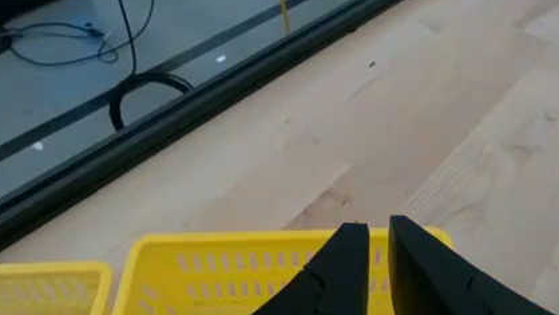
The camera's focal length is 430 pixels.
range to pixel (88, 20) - 205.1 cm
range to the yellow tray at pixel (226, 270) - 22.7 cm
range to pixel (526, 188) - 28.8 cm
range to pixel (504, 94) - 35.3 cm
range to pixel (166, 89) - 162.5 cm
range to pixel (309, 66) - 38.9 cm
